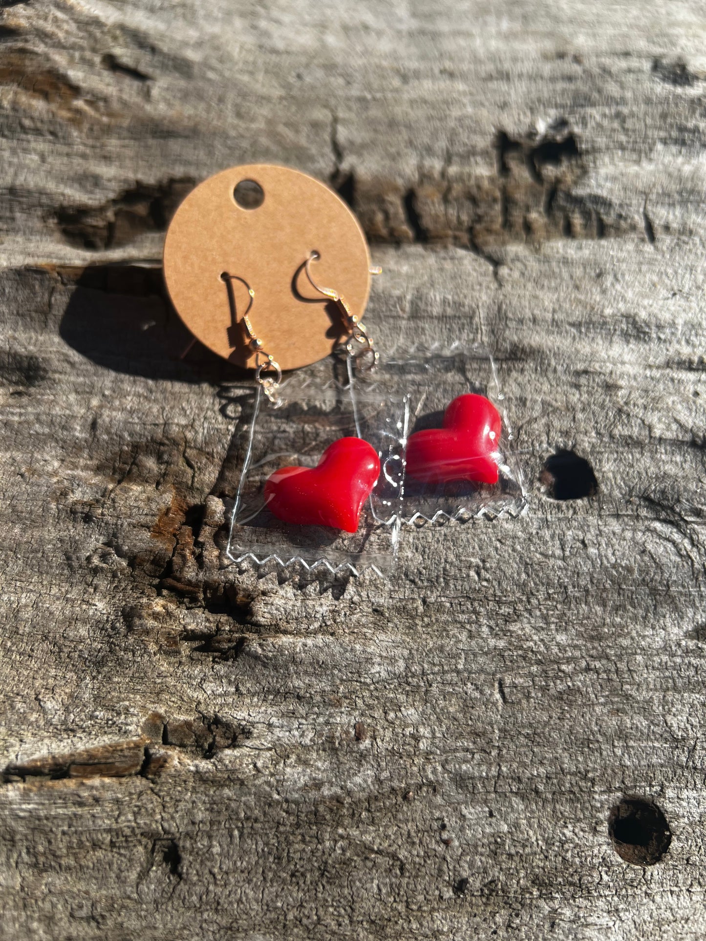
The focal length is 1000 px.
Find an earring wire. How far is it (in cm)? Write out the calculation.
Pixel: (348, 321)
Edges: (310, 251), (373, 366)
Size in the image = √((373 − 310)² + (366 − 251)²) = 131 px
True size ≈ 2.3 cm
Distance = focal length × true size / size in the image = 1000 × 2.3 / 131 = 17.6 cm
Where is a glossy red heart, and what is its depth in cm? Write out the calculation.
Pixel: (326, 487)
Edges: (272, 511), (379, 462)
Size in the image = √((379 − 272)² + (511 − 462)²) = 118 px
True size ≈ 1.9 cm
Distance = focal length × true size / size in the image = 1000 × 1.9 / 118 = 16.1 cm
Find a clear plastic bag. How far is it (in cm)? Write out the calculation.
Pixel: (305, 448)
Edges: (294, 568), (348, 360)
Size in the image = √((348 − 294)² + (568 − 360)²) = 215 px
True size ≈ 3.6 cm
Distance = focal length × true size / size in the image = 1000 × 3.6 / 215 = 16.7 cm
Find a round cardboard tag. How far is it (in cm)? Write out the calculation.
Pixel: (267, 261)
Edges: (177, 209), (359, 316)
Size in the image = √((359 − 177)² + (316 − 209)²) = 211 px
True size ≈ 3.7 cm
Distance = focal length × true size / size in the image = 1000 × 3.7 / 211 = 17.5 cm
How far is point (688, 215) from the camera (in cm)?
18.3
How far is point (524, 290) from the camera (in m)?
0.179
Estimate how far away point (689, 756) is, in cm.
14.4
